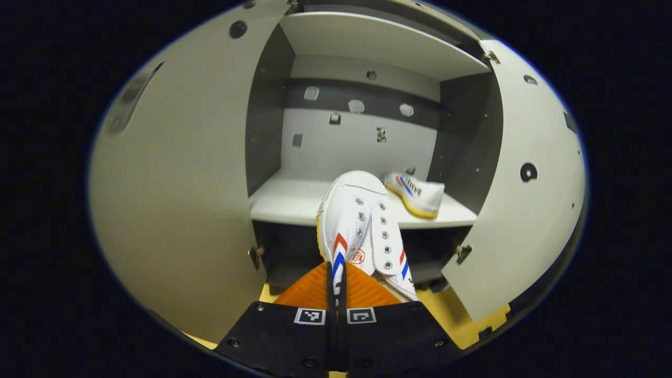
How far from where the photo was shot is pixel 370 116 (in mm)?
493

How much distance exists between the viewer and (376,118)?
0.498 m
